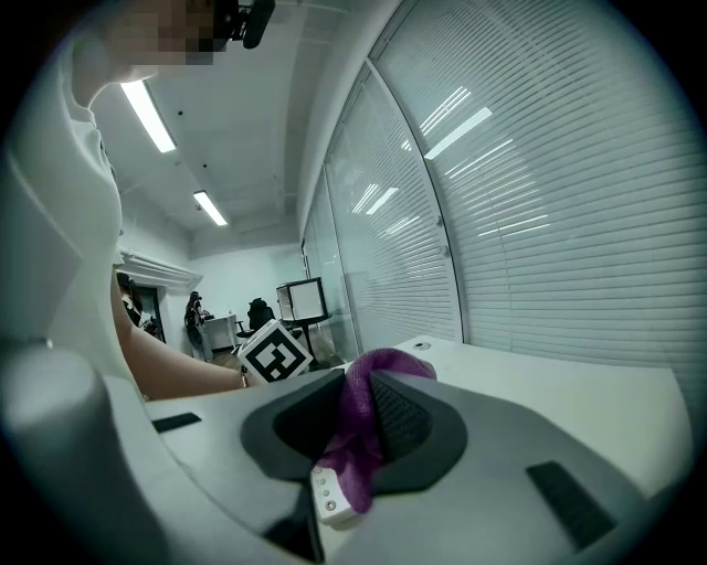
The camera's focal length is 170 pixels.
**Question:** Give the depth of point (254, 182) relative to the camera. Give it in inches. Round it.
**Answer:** 110 inches.

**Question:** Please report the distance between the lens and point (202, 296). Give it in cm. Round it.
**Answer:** 337 centimetres.

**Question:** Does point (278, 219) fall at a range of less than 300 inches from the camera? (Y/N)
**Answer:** Y.

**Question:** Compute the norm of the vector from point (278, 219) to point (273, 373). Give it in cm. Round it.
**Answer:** 497 centimetres.

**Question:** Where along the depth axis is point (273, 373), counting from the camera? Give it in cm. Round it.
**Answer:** 17 centimetres.

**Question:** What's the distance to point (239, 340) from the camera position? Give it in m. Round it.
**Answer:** 3.57 metres.

